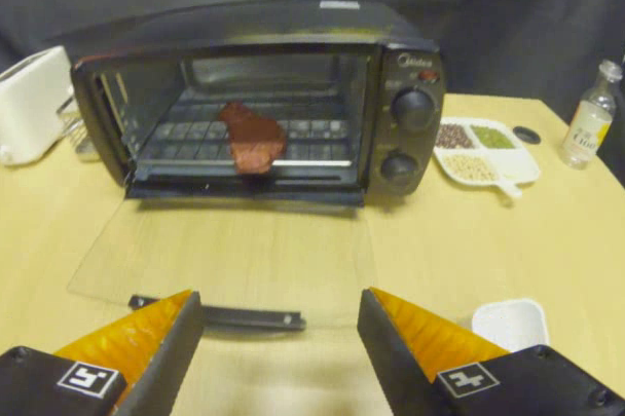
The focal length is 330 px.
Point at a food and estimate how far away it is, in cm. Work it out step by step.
Pixel: (255, 129)
Opposite edges: (229, 144), (279, 126)
Size in pixels = √((279 - 229)² + (144 - 126)²) = 53 px
True size ≈ 5.9 cm
Distance from the camera = focal length × true size / size in pixels = 330 × 5.9 / 53 = 36.7 cm
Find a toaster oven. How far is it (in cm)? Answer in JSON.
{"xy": [328, 66], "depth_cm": 49.6}
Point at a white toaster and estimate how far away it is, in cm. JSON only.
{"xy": [16, 104], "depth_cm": 39.7}
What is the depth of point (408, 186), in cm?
32.9
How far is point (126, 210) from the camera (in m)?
0.37
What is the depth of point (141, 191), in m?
0.36
